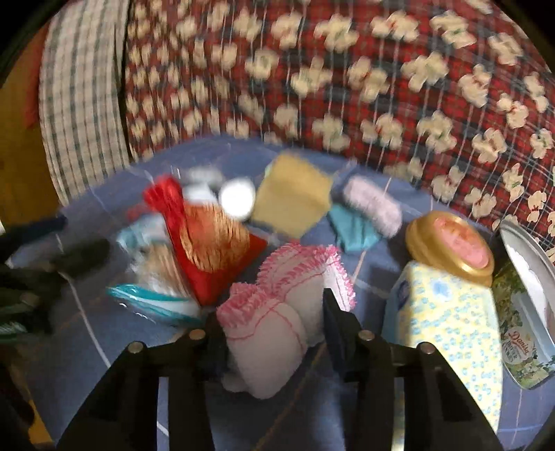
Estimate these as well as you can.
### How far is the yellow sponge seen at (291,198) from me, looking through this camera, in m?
approx. 0.177 meters

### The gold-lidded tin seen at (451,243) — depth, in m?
approx. 0.154 meters

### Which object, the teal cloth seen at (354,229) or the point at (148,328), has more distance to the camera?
the teal cloth seen at (354,229)

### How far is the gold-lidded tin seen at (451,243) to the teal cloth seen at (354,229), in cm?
approx. 10.4 centimeters

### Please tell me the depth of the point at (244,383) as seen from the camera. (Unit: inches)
approx. 3.1 inches

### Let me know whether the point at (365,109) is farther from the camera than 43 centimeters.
nope

